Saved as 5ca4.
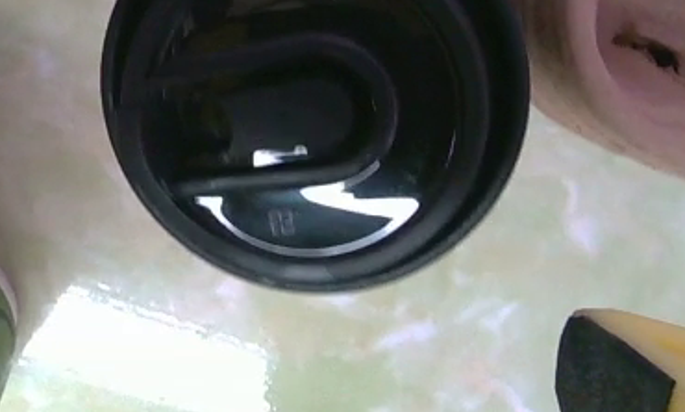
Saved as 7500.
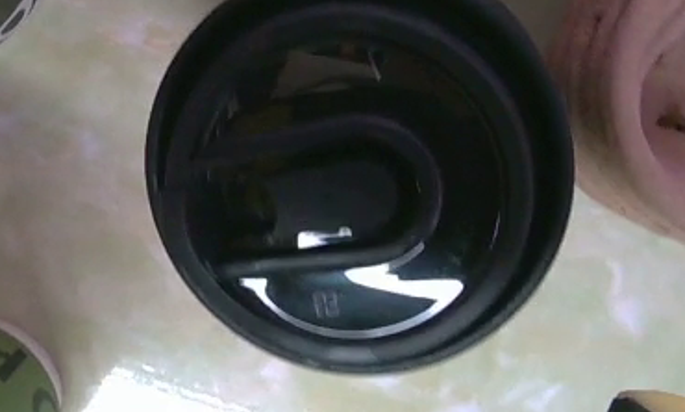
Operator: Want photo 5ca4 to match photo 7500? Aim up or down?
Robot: Up.
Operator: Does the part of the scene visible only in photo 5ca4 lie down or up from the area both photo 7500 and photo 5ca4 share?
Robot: Down.
